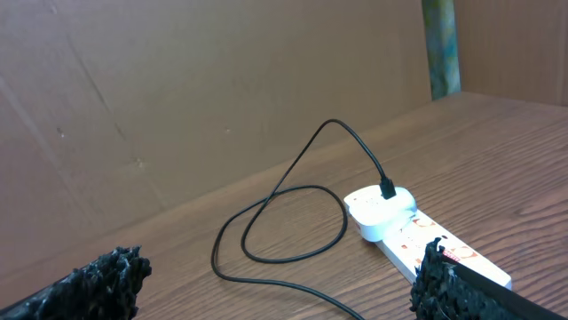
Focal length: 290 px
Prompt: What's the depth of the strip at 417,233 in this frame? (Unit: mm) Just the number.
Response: 303

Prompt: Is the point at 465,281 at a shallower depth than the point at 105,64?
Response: yes

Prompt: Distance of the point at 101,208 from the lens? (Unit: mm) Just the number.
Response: 607

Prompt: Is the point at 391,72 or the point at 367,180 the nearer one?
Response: point at 367,180

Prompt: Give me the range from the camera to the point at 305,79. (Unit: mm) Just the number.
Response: 612

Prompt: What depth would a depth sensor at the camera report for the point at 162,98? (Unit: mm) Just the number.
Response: 567

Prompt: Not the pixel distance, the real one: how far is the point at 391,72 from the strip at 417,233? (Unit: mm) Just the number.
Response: 450

